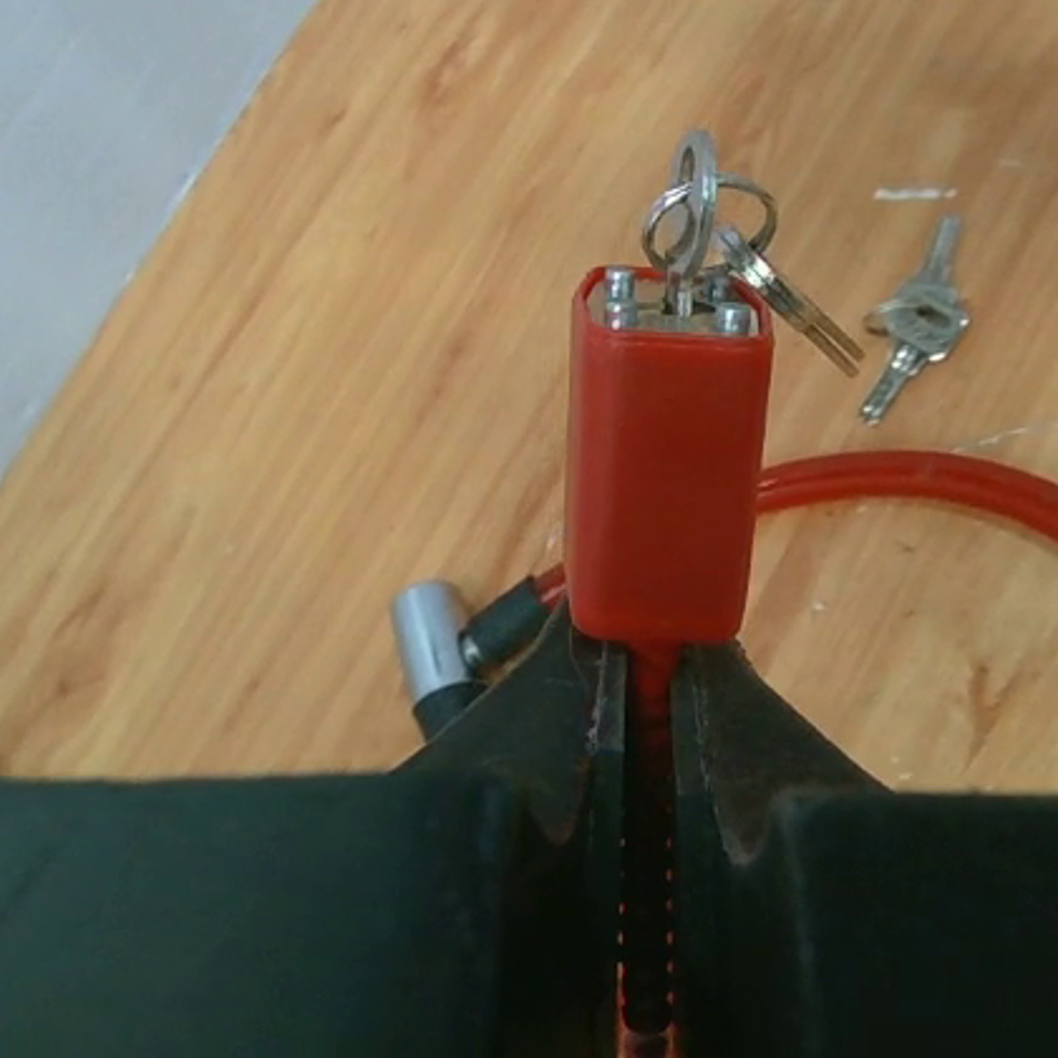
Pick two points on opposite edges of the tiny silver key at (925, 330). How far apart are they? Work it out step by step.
Actual size ≈ 2.4 cm
Edge pixels: (886, 300), (950, 349)
Apparent size = √((950 − 886)² + (349 − 300)²) = 81 px
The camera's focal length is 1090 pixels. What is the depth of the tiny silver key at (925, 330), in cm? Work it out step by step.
Depth = focal length × actual size ÷ apparent size = 1090 × 2.4 ÷ 81 = 32.3 cm
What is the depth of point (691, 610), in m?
0.107
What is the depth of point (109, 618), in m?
0.463
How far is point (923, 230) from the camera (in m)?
0.329
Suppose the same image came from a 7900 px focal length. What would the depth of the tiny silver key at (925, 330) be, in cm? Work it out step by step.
Depth = focal length × actual size ÷ apparent size = 7900 × 2.4 ÷ 81 = 234.1 cm
